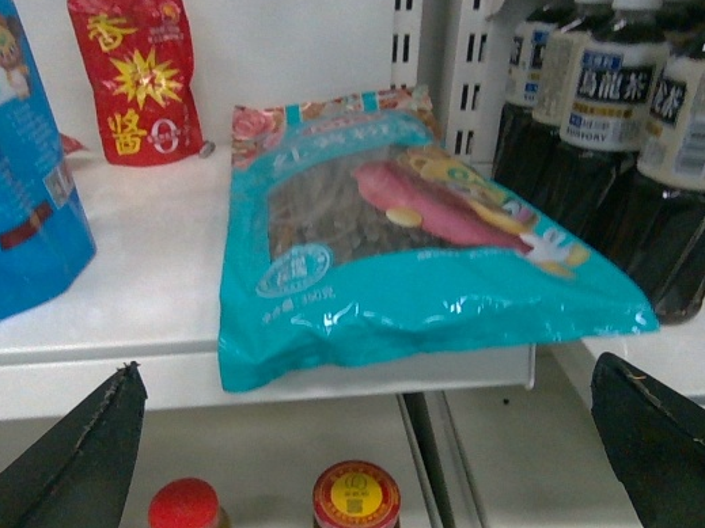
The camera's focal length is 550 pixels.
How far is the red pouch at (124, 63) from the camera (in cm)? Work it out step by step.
Physical size: about 9.5 cm
Edges: (88, 73), (192, 47)
Apparent size = sqrt((192 - 88)^2 + (73 - 47)^2) = 107 px
Depth = focal length * physical size / apparent size = 550 * 9.5 / 107 = 48.8 cm
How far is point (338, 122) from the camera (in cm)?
48.6
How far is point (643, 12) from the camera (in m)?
0.370
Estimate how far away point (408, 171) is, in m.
0.363
